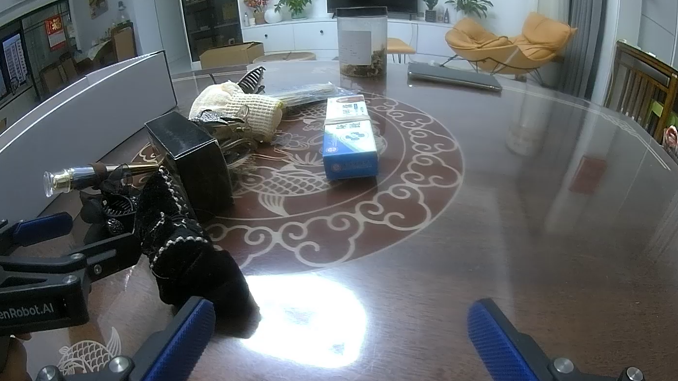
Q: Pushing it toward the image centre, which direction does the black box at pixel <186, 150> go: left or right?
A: right
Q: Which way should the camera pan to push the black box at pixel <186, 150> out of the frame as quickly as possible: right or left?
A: right
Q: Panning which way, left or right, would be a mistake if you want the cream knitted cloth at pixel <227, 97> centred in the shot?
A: right
